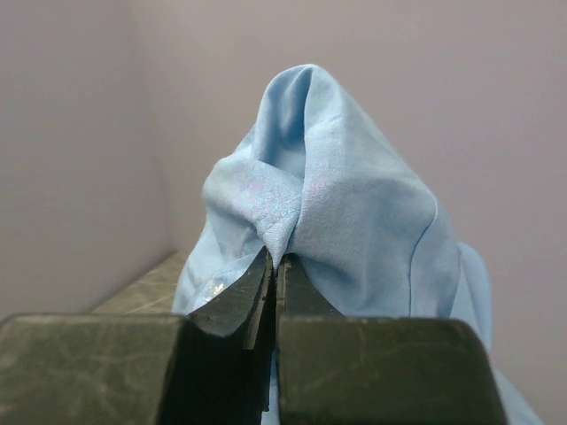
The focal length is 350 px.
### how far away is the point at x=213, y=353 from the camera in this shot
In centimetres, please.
I'd say 4.5 cm.

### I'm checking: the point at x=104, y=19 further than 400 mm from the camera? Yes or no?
yes

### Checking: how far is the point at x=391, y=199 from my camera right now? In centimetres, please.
Depth: 14.0 cm.

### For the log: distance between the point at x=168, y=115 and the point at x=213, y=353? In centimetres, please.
About 73.8 cm apart.

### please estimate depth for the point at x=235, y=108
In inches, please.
Approximately 23.4 in.

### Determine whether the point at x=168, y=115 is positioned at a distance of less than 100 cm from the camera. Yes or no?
yes

